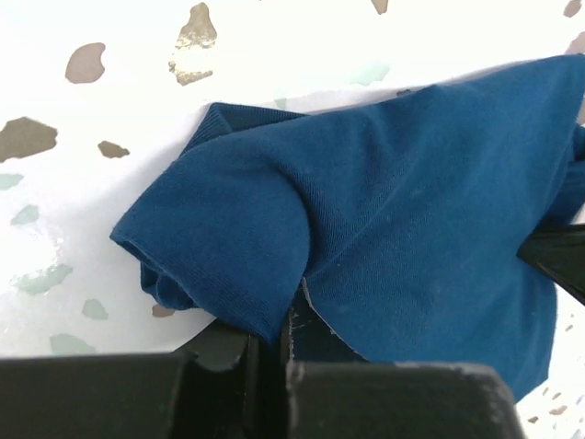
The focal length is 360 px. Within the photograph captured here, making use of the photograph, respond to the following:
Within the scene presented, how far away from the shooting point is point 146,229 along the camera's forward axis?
9.5cm

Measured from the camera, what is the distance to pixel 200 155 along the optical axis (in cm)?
10.9

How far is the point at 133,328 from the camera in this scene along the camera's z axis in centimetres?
13.6

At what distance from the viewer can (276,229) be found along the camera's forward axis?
0.350ft

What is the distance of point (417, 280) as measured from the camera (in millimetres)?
169

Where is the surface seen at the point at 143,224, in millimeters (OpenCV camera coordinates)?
(-40, 1, 96)

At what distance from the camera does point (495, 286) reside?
199 millimetres

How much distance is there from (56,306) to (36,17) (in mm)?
88

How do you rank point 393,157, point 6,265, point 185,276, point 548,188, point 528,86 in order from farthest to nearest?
point 548,188
point 528,86
point 393,157
point 6,265
point 185,276

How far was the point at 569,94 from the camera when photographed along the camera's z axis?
0.583ft

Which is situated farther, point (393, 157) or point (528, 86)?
point (528, 86)

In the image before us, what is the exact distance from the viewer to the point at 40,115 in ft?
0.342

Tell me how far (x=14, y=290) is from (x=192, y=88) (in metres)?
0.087

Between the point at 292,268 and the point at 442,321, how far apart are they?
0.382ft

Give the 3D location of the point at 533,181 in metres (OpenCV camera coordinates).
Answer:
(0.130, -0.020, 0.189)

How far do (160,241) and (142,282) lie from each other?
37 millimetres

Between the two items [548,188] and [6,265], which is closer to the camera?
[6,265]

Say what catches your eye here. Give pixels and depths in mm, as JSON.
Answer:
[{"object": "navy cloth", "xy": [273, 219], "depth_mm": 107}]
